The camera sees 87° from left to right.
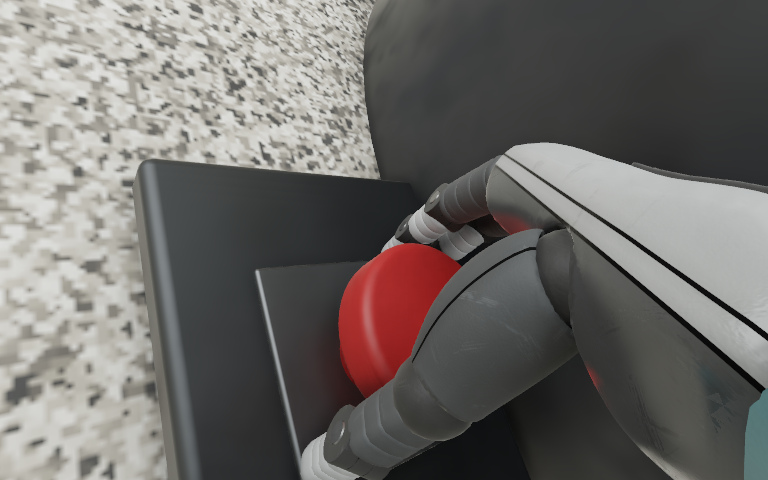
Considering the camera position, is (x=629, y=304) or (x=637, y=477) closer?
(x=629, y=304)

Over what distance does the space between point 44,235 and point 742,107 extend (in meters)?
0.253

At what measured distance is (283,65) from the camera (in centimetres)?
27.6

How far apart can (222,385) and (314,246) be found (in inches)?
2.88

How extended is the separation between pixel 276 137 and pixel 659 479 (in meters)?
0.261

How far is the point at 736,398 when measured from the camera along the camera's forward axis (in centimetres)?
4.8

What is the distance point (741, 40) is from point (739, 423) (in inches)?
5.85

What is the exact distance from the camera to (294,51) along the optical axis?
29.0 cm

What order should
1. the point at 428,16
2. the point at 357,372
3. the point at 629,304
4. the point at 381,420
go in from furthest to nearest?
the point at 428,16
the point at 357,372
the point at 381,420
the point at 629,304

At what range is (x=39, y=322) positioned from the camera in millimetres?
139

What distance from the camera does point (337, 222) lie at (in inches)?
8.12

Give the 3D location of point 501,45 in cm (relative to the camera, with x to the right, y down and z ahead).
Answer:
(6.1, -10.1, 20.9)

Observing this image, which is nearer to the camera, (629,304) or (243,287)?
(629,304)

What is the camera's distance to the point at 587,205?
79mm

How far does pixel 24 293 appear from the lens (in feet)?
0.458

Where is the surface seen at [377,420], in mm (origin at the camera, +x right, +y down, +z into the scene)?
(-2, 48, 108)

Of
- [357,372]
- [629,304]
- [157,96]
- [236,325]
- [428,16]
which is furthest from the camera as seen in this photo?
[428,16]

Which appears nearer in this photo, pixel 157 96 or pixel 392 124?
pixel 157 96

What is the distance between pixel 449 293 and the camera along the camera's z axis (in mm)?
93

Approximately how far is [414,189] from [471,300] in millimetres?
175

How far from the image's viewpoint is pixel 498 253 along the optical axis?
0.087 meters

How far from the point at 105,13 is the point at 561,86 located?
232 mm

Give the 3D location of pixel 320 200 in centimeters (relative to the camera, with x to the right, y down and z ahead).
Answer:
(-3.2, -2.0, 20.6)
